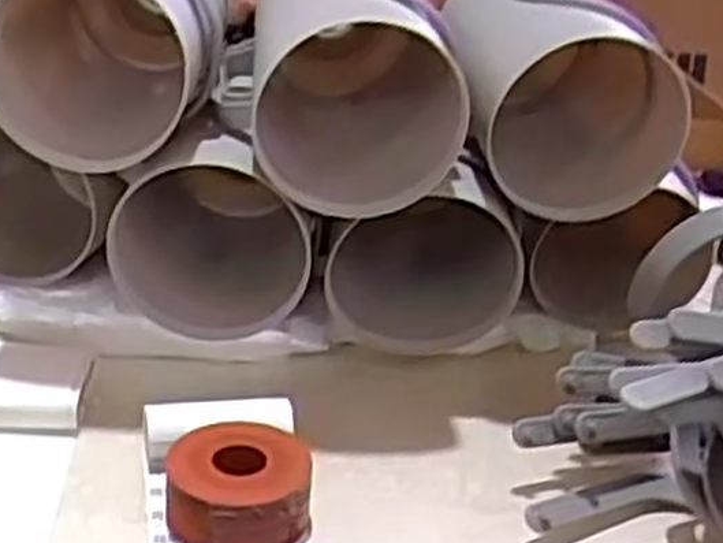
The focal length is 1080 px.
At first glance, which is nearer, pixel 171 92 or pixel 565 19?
pixel 565 19

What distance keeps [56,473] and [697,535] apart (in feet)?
1.526

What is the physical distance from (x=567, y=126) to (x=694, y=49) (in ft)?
4.976

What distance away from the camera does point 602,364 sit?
824mm

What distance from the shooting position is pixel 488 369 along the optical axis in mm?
979

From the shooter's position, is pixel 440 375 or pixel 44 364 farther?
pixel 440 375

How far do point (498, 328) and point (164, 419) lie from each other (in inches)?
12.50

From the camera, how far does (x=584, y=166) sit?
0.912 m

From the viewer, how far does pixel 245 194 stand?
105.2 centimetres

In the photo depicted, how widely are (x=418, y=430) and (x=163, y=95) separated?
1.271 ft

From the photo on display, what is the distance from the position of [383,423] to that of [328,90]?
1.036 ft

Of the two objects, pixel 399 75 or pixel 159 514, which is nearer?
pixel 159 514

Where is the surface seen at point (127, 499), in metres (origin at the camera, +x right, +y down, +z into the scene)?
(-0.167, 0.163, 0.769)

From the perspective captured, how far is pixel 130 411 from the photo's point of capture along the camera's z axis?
3.287 feet

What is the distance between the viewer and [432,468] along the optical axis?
0.824m

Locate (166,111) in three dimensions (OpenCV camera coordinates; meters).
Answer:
(-0.183, -0.150, 1.006)

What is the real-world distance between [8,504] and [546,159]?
20.62 inches

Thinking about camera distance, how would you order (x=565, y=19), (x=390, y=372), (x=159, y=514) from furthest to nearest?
(x=390, y=372), (x=565, y=19), (x=159, y=514)

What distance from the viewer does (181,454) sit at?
2.434ft

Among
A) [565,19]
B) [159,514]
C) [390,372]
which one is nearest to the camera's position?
[159,514]

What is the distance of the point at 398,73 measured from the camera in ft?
3.243

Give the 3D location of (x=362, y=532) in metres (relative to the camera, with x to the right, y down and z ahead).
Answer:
(0.001, 0.181, 0.753)

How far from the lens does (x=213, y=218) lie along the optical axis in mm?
1067
